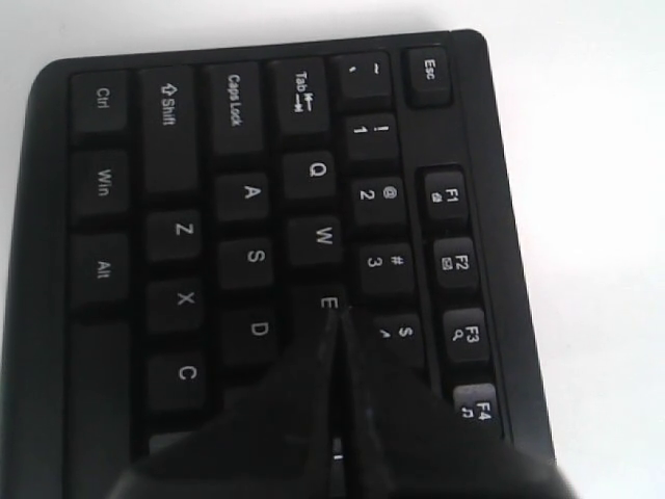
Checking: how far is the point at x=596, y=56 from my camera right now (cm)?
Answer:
17.1cm.
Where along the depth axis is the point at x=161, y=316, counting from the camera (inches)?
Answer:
5.2in.
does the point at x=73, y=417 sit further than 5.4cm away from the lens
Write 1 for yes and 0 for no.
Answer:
1
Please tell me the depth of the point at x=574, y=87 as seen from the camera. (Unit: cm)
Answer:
16.9cm.
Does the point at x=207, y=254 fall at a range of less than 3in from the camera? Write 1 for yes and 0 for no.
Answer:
0
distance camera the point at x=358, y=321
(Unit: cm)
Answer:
10.8cm.
